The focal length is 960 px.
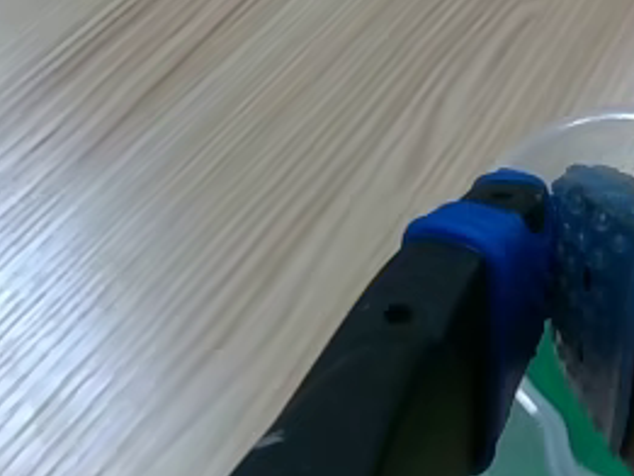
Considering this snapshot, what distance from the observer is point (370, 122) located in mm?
323

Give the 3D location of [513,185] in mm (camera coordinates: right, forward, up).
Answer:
(26, 122, 7)

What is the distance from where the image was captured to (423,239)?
0.11 meters

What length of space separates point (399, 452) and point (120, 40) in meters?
0.28

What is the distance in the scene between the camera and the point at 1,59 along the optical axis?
32.5cm

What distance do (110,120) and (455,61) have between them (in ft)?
0.39

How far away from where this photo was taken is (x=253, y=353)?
10.77 inches

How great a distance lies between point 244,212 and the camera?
299mm

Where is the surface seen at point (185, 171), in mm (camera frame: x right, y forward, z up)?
(-40, 306, 21)

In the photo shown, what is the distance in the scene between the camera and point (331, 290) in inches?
11.24

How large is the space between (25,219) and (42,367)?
0.05 metres

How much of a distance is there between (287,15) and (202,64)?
1.50 inches

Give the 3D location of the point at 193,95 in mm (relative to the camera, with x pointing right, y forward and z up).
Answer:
(-40, 323, 47)

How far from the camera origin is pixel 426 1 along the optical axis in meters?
0.36

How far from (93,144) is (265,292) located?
75 mm

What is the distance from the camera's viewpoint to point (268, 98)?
1.065 feet

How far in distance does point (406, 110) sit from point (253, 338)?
0.10m

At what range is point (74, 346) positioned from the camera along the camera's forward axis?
27.2cm
